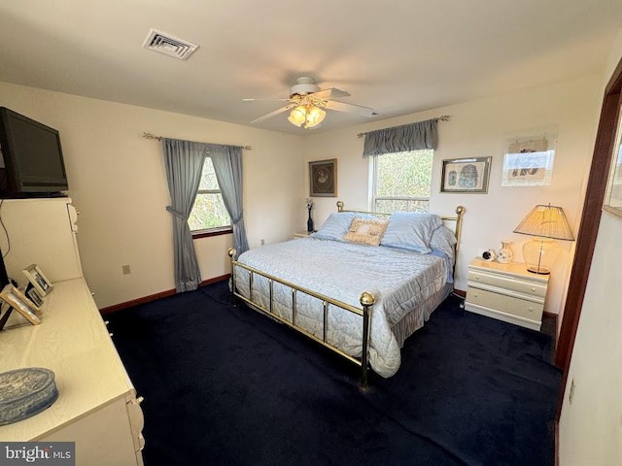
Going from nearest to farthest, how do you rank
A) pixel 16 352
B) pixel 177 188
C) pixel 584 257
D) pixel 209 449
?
1. pixel 16 352
2. pixel 209 449
3. pixel 584 257
4. pixel 177 188

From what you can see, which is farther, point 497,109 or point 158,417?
point 497,109

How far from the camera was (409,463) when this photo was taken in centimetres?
130

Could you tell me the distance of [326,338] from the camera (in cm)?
204

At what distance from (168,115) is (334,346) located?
10.5ft

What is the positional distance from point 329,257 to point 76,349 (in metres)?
2.01

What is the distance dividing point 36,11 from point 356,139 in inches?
131

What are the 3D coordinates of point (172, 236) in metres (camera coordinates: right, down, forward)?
(-1.79, 0.04, 3.28)

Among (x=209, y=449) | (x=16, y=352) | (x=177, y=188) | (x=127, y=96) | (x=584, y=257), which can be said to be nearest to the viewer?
(x=16, y=352)

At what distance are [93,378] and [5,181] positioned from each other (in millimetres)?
1642

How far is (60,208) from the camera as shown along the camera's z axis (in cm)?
179

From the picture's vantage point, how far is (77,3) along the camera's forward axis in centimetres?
126

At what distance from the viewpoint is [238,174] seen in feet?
12.2

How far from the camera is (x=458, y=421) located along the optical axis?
152cm

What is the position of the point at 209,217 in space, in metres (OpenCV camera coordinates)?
(-1.47, -0.22, 3.66)

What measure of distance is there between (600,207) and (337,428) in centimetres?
208

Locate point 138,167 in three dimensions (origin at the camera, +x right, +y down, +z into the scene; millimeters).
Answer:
(-1999, -760, 2938)

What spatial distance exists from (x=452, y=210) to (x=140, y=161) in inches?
148

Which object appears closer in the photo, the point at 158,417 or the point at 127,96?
the point at 158,417

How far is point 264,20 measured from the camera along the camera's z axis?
1408mm

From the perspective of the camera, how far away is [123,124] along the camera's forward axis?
2.78 meters

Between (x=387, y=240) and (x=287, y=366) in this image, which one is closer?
(x=287, y=366)

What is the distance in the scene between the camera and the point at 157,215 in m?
3.14
